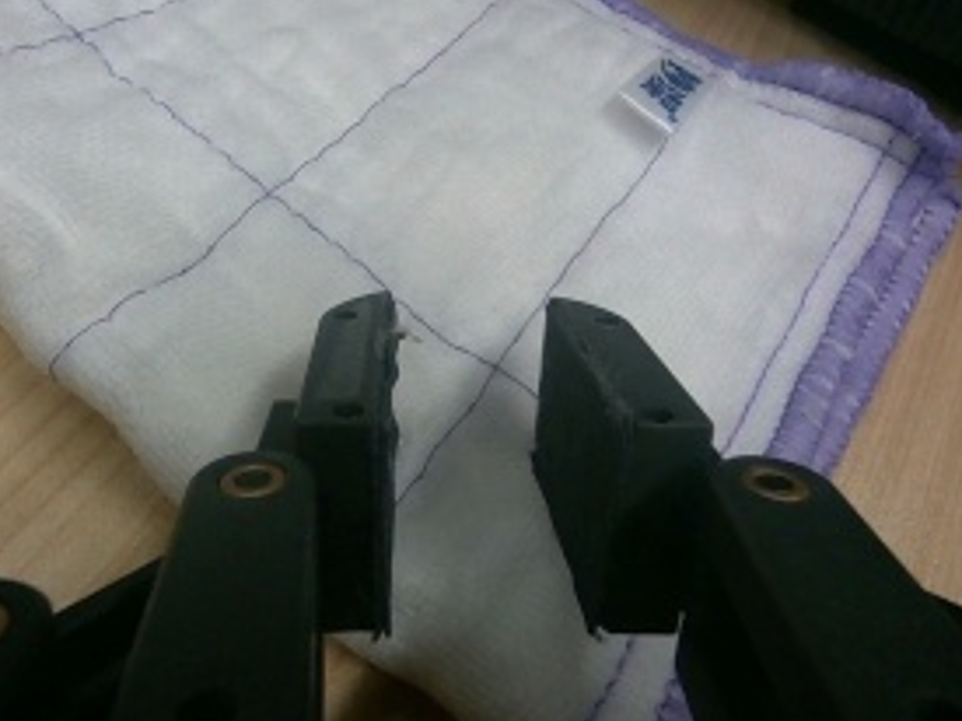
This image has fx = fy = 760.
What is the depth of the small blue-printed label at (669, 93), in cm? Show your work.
Real span ≈ 1.1 cm
Edges: (642, 74), (688, 106)
Apparent span = √((688 - 642)² + (106 - 74)²) = 56 px
Depth = focal length × real span / apparent span = 760 × 1.1 / 56 = 14.9 cm
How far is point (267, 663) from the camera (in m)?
0.050
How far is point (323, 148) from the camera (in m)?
0.136
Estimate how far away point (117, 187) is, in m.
0.103
